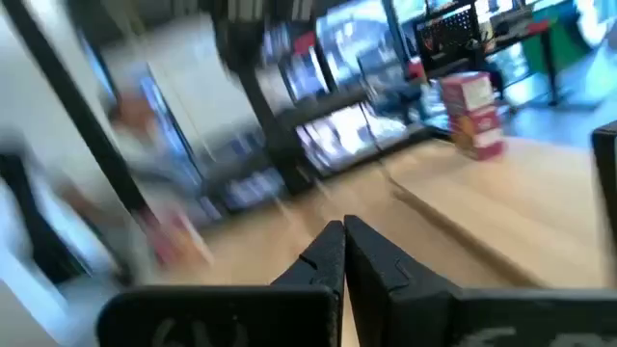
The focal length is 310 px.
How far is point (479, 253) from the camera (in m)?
0.363
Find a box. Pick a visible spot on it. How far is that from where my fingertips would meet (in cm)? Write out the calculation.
Where the fingertips would meet: pixel (344, 228), depth: about 10.9 cm
Box: pixel (474, 125), depth: about 45.0 cm
Ahead = object depth - fingertip depth = 45.0 - 10.9 = 34.1 cm
Right of the fingertips: about 22.1 cm
Down from the fingertips: about -9.0 cm
Total distance = sqrt(ahead^2 + right^2 + down^2) = sqrt(34.1^2 + 22.1^2 + (-9.0)^2) = 41.6 cm
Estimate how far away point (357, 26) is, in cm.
321.6
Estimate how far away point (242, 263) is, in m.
0.578
